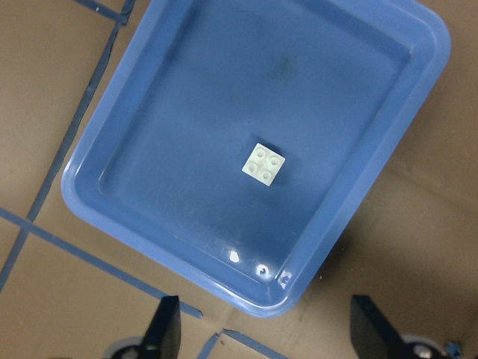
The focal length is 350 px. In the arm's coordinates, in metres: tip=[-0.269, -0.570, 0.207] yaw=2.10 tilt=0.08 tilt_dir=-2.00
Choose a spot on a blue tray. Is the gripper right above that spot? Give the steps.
Blue tray: at (323, 81)
Where the gripper would land: (262, 224)
Offset right in the picture: about 0.063 m
Offset up in the picture: about 0.146 m
Picture right, in the arm's axes = (cos(yaw), sin(yaw)) = (cos(2.10), sin(2.10)) = (-0.505, 0.863)
Picture up, in the arm's axes = (-sin(yaw), cos(yaw)) = (-0.863, -0.505)
Move = offset right * picture right + offset up * picture up = 0.063 * (-0.505, 0.863) + 0.146 * (-0.863, -0.505) = (-0.158, -0.019) m
New position = tip + move = (-0.269, -0.570) + (-0.158, -0.019) = (-0.427, -0.589) m
Length of the move = sqrt((-0.158)^2 + (-0.019)^2) = 0.159 m
Lined up (within 0.02 m)? 0.159 >= 0.02, so no
